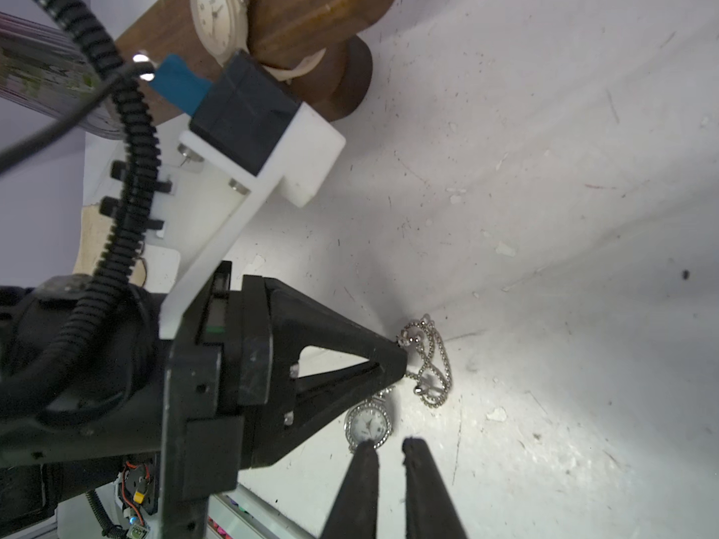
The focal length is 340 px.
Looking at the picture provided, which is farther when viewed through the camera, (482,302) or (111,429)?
(482,302)

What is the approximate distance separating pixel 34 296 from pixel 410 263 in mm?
155

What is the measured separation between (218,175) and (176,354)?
0.055 metres

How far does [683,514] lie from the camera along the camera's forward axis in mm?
112

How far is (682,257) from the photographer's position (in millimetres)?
114

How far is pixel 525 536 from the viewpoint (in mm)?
146

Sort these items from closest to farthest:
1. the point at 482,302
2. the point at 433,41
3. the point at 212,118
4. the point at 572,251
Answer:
1. the point at 212,118
2. the point at 572,251
3. the point at 482,302
4. the point at 433,41

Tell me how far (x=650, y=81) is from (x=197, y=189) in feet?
0.569

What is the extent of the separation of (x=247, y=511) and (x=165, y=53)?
0.314 meters

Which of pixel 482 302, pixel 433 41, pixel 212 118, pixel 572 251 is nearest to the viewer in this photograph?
pixel 212 118

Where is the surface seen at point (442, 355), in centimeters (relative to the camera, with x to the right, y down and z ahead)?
(4.5, 4.3, 17.4)

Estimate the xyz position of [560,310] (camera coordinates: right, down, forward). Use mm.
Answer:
(88, 17, 139)

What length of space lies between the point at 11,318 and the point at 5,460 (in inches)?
1.60

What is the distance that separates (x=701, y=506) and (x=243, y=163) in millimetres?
195

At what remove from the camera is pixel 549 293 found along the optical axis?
0.466 ft

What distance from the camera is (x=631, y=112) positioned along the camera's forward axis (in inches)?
4.90

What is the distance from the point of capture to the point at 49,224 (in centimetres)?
60.8

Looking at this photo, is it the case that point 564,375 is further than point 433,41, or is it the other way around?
point 433,41

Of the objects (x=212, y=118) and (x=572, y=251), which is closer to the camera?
(x=212, y=118)

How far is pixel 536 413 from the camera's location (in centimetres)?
14.4

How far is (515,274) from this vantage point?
0.152 meters

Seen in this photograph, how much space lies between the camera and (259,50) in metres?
0.155

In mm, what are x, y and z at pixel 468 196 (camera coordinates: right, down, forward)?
(56, -35, 167)
